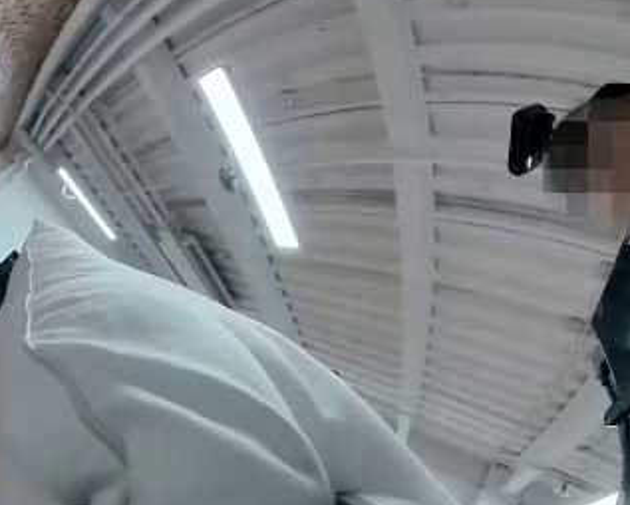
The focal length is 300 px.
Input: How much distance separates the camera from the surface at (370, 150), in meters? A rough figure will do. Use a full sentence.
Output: The distance between the lens and the surface at (370, 150) is 2.20 meters.
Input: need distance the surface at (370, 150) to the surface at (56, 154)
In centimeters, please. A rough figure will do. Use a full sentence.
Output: The distance separating the surface at (370, 150) and the surface at (56, 154) is roughly 442 centimeters.
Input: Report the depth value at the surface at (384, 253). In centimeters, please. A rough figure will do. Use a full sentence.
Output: The surface at (384, 253) is at a depth of 270 centimeters.
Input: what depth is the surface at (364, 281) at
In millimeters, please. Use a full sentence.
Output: The distance from the camera to the surface at (364, 281) is 3022 millimeters.
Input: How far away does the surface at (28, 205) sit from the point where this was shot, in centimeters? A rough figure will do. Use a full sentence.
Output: The depth of the surface at (28, 205) is 344 centimeters.
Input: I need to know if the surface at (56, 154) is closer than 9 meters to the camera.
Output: yes
